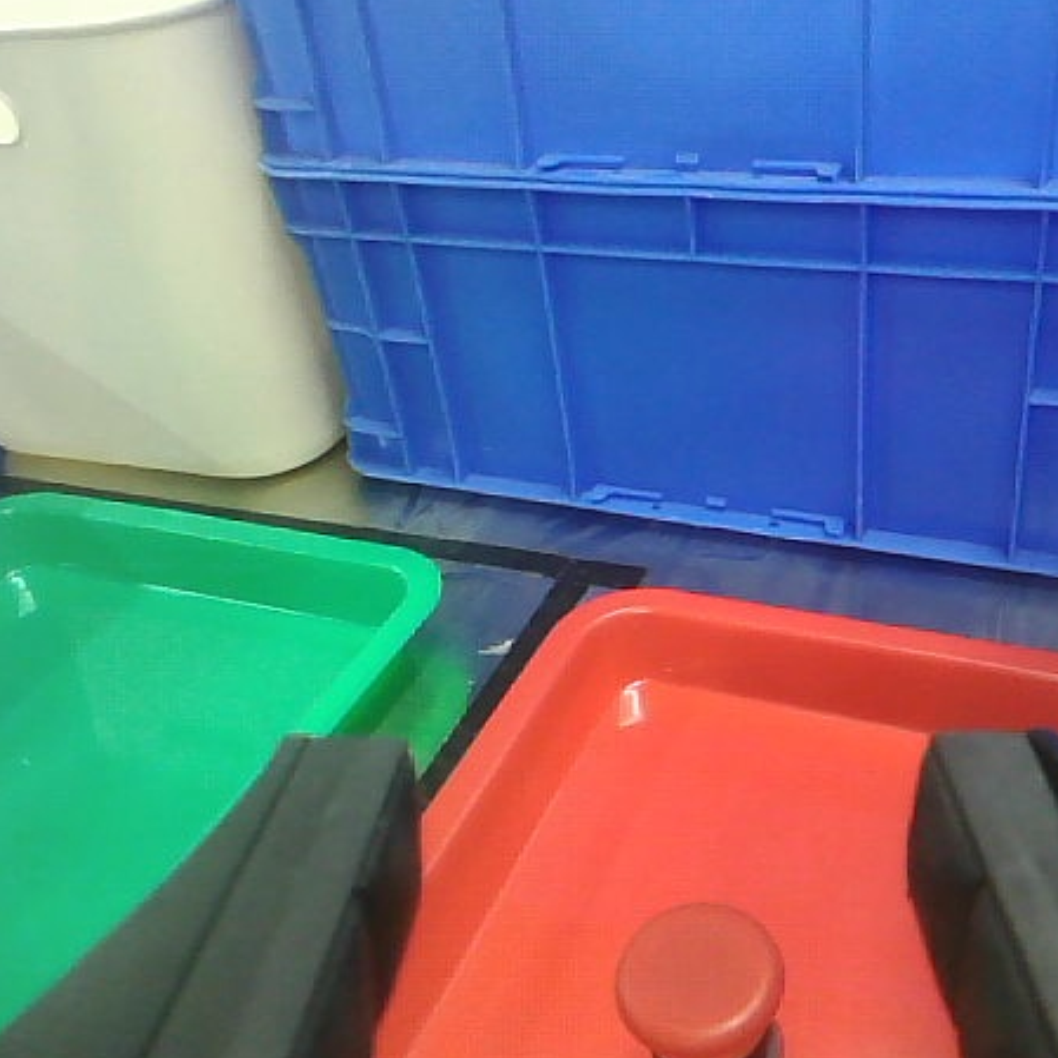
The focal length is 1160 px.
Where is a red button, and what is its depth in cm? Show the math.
Position in the image: (701, 969)
Endpoints: (644, 927), (761, 1043)
Apparent size = √((761 − 644)² + (1043 − 927)²) = 165 px
Actual size ≈ 3.6 cm
Distance = focal length × actual size / apparent size = 1160 × 3.6 / 165 = 25.3 cm
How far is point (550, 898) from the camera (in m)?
0.38
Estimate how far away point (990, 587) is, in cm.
48.9
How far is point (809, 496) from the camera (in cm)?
51.6
